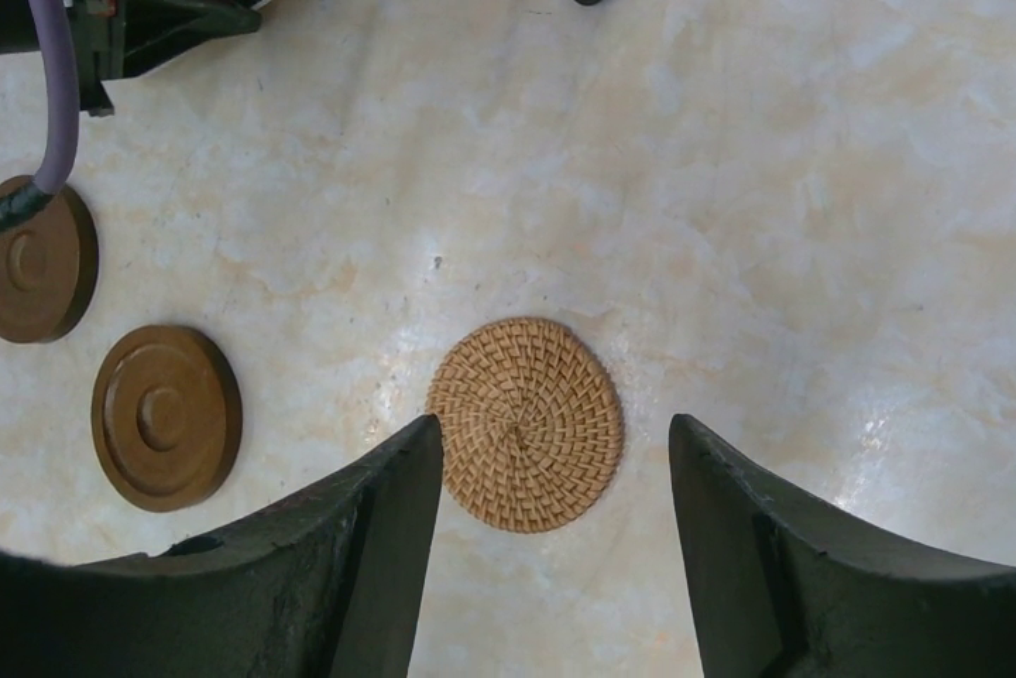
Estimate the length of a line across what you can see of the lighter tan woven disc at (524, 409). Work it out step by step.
Physical span ≈ 9.9 cm
Endpoints: (505, 320), (550, 528)
Span in pixels = sqrt((550 - 505)^2 + (528 - 320)^2) = 213 px
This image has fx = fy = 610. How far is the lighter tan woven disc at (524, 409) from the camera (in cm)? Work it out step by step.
Distance = focal length * physical span / span in pixels = 610 * 9.9 / 213 = 28.4 cm
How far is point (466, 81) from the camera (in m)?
0.30
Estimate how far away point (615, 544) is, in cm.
27.7
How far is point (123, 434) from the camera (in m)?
0.36
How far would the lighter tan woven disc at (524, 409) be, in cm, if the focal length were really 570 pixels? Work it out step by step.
Distance = focal length * physical span / span in pixels = 570 * 9.9 / 213 = 26.5 cm
